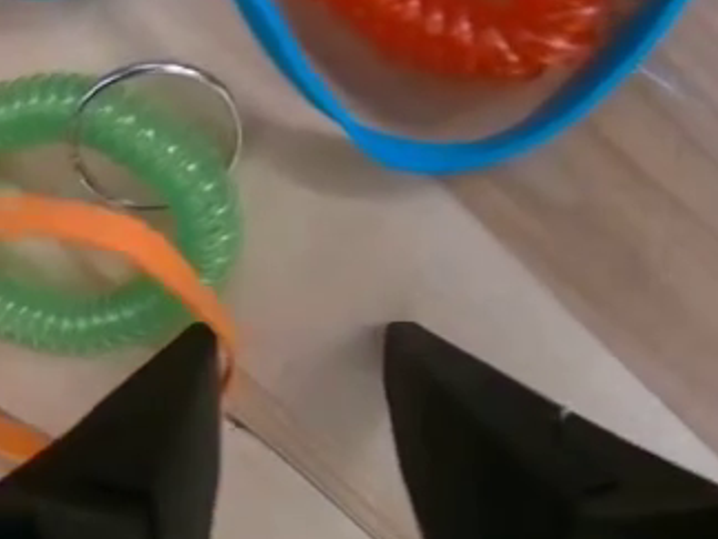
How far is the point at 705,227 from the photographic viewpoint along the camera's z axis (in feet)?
0.307

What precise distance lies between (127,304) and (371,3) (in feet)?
0.179

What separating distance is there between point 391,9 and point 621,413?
6.3cm

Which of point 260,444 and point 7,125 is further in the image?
point 260,444

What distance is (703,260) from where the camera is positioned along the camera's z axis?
0.313 feet

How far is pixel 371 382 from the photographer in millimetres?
108

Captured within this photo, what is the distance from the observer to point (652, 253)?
96 millimetres

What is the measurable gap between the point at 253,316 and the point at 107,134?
3.4 centimetres

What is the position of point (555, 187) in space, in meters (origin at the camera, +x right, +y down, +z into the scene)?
(0.024, -0.010, 0.093)

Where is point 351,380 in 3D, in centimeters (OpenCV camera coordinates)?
(-0.1, 1.6, 10.8)

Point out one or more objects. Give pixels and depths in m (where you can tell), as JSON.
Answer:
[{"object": "green coil", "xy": [18, 114], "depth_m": 0.089}, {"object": "orange band", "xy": [47, 218]}]

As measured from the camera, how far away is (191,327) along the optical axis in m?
0.101

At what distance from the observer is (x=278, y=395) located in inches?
4.37

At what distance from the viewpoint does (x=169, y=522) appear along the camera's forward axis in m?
0.064

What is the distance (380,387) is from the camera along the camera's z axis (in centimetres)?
10.8

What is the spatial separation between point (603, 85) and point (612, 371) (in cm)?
4.1

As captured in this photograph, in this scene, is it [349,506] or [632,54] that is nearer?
[632,54]
